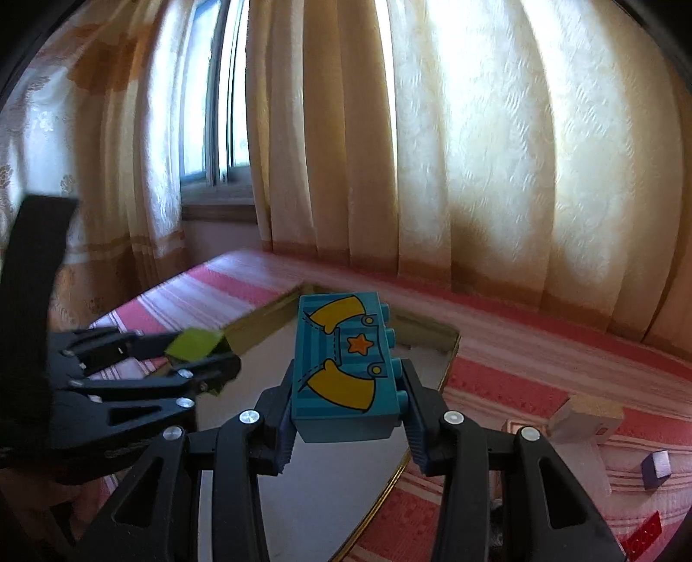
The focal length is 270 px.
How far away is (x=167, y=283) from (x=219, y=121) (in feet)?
1.94

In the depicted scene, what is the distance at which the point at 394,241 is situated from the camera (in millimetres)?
436

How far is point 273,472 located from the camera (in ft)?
0.21

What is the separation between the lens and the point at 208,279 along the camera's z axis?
0.45 m

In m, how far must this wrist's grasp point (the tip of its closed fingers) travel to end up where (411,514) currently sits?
0.12

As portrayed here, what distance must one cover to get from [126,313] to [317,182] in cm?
41.5

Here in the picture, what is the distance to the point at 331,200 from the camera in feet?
1.47

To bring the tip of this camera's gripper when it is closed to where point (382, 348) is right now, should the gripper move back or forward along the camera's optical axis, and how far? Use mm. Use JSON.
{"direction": "back", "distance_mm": 25}

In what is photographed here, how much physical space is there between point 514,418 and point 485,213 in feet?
0.96

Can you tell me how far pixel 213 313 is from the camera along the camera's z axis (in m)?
0.35

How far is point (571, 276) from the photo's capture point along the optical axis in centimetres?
30.8

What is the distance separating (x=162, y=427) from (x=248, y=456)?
0.05 meters

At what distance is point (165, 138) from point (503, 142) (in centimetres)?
91.8

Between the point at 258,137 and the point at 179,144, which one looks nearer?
the point at 258,137

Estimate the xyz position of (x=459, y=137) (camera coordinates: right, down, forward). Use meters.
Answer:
(0.172, -0.251, 0.334)

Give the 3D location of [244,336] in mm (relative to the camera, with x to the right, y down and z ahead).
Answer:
(-111, 40, 264)

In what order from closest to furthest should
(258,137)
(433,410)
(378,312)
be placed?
1. (433,410)
2. (378,312)
3. (258,137)

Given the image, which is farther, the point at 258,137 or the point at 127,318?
the point at 258,137

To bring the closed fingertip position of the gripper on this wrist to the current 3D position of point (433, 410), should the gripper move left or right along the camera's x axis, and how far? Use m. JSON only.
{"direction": "right", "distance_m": 0.028}

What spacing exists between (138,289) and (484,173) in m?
1.26

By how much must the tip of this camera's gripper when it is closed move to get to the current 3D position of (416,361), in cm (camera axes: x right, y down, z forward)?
(6.9, 2.9, 13.6)

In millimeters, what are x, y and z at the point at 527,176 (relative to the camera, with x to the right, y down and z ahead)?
(241, -165, 273)

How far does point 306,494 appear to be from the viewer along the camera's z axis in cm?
14.3

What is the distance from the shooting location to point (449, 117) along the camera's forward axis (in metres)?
0.32

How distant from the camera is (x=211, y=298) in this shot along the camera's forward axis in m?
0.40

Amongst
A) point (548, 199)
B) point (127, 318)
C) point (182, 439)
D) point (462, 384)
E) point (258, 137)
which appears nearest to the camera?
point (182, 439)

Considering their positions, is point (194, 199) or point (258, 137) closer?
point (258, 137)
